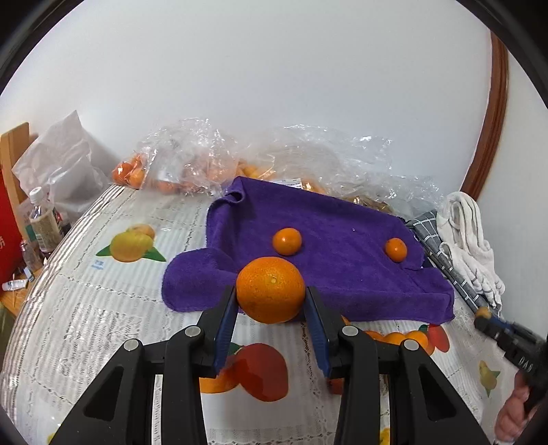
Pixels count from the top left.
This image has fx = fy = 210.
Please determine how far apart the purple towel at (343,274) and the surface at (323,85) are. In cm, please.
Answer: 36.5 cm
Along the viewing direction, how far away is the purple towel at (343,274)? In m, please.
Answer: 0.249 m
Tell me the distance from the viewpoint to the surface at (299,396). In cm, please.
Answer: 13.0 cm
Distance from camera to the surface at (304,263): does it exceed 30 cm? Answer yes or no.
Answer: No
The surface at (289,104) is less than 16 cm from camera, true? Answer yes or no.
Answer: No
